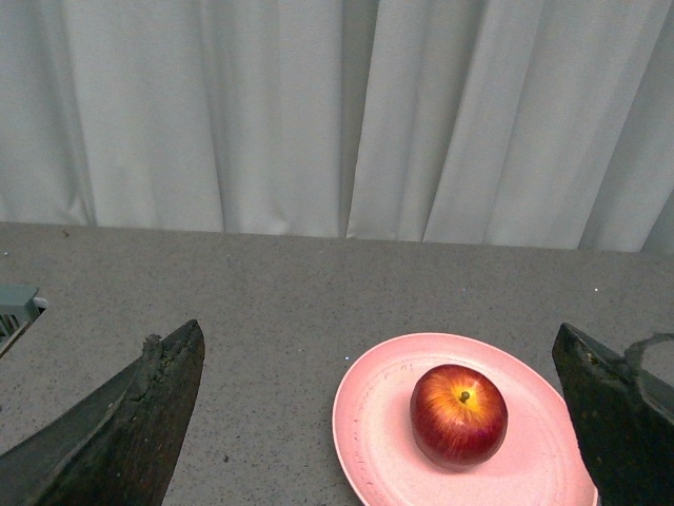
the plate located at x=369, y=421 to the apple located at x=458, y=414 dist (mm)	98
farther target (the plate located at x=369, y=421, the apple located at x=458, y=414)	plate
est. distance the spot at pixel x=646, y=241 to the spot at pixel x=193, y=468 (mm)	788
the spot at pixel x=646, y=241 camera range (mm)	727
